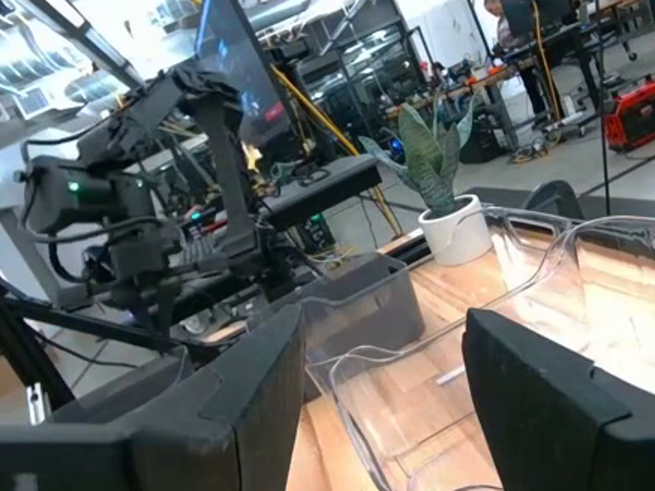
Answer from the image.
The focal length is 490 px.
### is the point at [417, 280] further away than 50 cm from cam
Yes.

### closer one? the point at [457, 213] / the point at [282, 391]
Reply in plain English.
Of the point at [457, 213] and the point at [282, 391], the camera is closer to the point at [282, 391].

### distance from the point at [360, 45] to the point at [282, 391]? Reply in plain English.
The distance from the point at [360, 45] to the point at [282, 391] is 475.0 cm.

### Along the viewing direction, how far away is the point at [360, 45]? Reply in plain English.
The point at [360, 45] is at a depth of 443.3 cm.

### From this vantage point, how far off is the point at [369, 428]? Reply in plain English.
The camera sees the point at [369, 428] at a depth of 42.1 cm.

